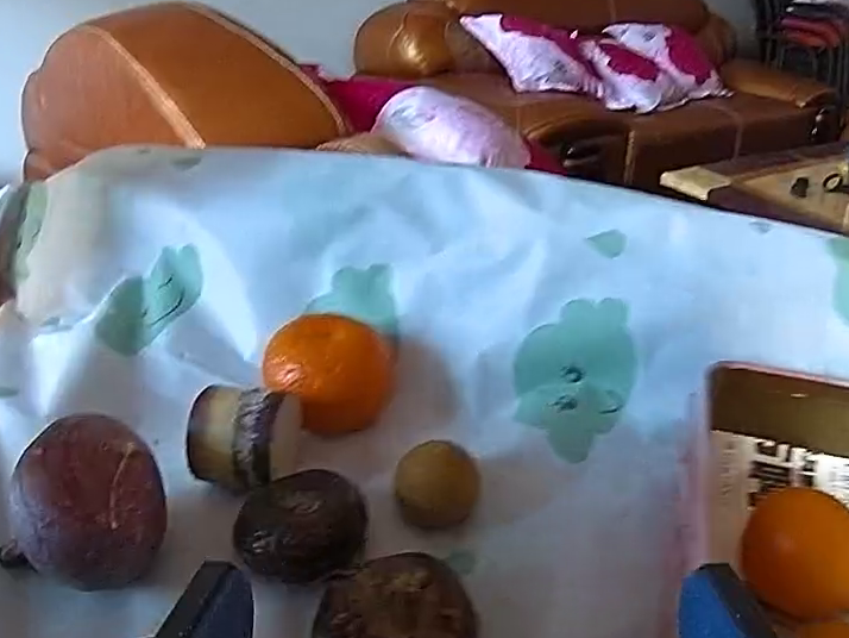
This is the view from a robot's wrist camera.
Q1. Which object would measure longer with a ruler, the orange at (329, 371) or the small yellowish fruit at (439, 485)?
A1. The orange.

Q2. What camera-frame translation would place the dark rind at (240, 437) exactly where the small yellowish fruit at (439, 485) is (left/right, up/down, forward/back)?
A2. Right: 0.06 meters, down: 0.01 meters and back: 0.00 meters.

Q3. For moving the large reddish-purple fruit at (88, 502) to the orange at (329, 371), state the direction in the image: up or down.
A3. Up.

